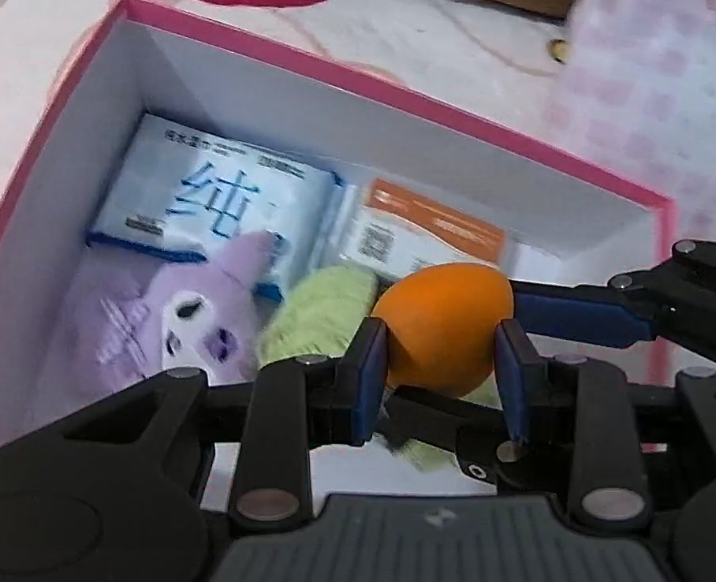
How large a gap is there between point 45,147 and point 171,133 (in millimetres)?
102

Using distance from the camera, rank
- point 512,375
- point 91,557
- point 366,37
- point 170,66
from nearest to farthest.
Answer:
point 91,557
point 512,375
point 170,66
point 366,37

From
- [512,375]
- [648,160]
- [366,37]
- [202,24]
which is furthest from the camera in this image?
[366,37]

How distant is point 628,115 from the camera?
0.982 ft

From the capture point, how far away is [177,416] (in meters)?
0.087

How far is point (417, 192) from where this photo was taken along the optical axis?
319mm

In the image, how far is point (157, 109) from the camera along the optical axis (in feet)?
1.016

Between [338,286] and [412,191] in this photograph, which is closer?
[338,286]

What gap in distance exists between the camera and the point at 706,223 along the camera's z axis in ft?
1.101

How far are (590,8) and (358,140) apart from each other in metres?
0.161

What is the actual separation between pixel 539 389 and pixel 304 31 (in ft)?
0.981

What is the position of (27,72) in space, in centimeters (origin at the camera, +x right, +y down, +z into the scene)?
(-21.0, -12.4, 30.5)

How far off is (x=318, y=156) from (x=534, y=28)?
0.633 feet

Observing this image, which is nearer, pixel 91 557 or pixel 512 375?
pixel 91 557

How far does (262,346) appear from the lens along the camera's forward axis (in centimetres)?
26.5

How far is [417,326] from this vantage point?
0.507ft

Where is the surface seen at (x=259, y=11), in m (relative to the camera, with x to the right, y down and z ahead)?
(-0.066, -0.172, 0.337)

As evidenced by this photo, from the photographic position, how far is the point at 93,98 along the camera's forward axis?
9.49 inches

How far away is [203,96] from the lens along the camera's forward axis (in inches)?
11.36

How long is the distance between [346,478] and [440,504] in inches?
10.14

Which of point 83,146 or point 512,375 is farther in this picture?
point 83,146

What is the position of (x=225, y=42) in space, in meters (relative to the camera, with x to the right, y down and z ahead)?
(-0.061, -0.106, 0.238)

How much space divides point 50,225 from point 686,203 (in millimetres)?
355
